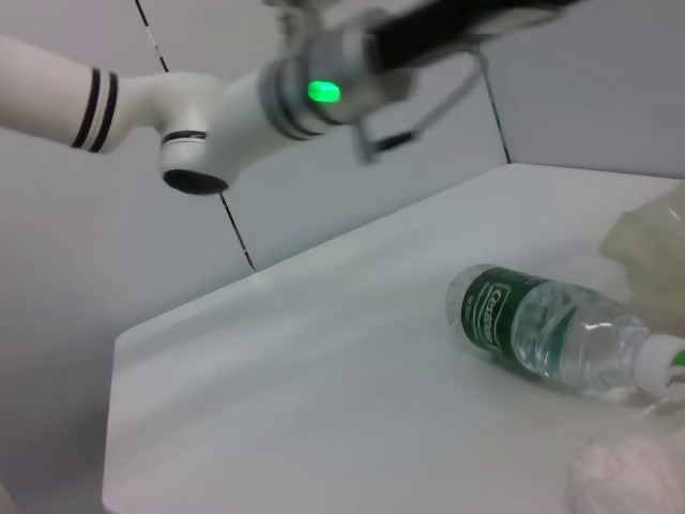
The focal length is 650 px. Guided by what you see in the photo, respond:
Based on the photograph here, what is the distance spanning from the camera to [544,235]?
653mm

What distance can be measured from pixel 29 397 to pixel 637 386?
2.487 feet

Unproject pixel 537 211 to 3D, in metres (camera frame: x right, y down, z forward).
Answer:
(0.209, -0.053, 0.724)

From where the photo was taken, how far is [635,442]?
340mm

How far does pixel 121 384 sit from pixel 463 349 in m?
0.373

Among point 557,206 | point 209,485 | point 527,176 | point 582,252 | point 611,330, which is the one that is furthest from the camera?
point 527,176

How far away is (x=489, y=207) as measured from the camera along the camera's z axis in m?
0.796

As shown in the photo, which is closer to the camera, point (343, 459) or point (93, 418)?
point (343, 459)

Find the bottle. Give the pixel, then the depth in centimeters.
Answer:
(551, 336), 39.4 centimeters

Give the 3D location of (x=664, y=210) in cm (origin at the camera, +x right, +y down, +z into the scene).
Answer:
(22.8, -3.5, 47.5)

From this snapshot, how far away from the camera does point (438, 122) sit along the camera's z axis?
36.17 inches

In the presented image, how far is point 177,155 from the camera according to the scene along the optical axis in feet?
1.712

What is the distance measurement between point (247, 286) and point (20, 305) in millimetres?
280

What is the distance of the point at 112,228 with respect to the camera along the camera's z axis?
83.1cm

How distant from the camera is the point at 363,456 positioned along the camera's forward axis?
16.20 inches

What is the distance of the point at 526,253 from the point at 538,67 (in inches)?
11.62

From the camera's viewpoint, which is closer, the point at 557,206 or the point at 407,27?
the point at 407,27

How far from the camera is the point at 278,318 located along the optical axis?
0.692 metres
